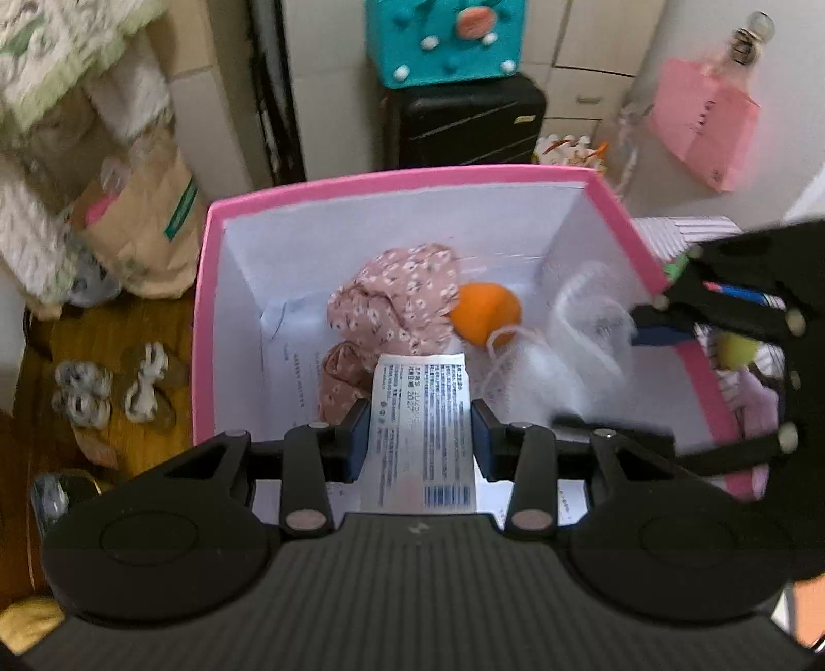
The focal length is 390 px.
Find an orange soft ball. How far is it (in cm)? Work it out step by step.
Pixel: (484, 312)
Endpoints: (469, 343), (501, 285)
Span in pixels = √((501 − 469)² + (343 − 285)²) = 66 px
Physical span ≈ 4.2 cm
Depth = focal length × physical span ÷ span in pixels = 390 × 4.2 ÷ 66 = 24.8 cm
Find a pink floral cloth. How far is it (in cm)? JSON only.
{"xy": [397, 305], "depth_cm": 17.4}
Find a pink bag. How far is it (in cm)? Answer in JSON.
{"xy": [701, 123], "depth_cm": 68.0}
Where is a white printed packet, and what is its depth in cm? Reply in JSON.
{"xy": [423, 428], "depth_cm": 14.5}
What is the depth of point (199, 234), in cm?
84.5
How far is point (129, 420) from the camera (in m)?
0.806
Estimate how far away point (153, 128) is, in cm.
67.8
